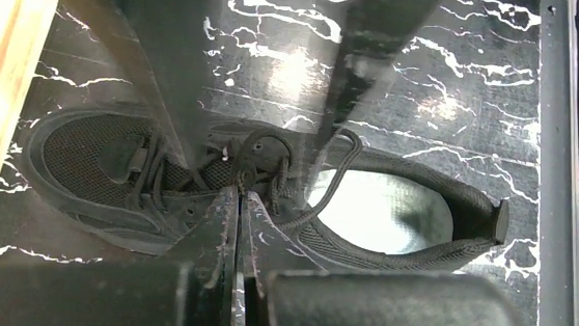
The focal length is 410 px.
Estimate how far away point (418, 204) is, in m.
0.250
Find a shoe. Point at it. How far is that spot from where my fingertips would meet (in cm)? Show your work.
Where the fingertips would meet: at (243, 201), depth ≈ 14.9 cm
Shoe: at (98, 163), depth ≈ 22.3 cm
Ahead = object depth - fingertip depth = 22.3 - 14.9 = 7.4 cm
Right of the fingertips ≈ -8.1 cm
Down from the fingertips ≈ -1.1 cm
Total distance = √(ahead² + right² + down²) = √(7.4² + (-8.1)² + (-1.1)²) = 11.0 cm
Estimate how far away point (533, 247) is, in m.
0.303
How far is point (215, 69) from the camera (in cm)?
32.5
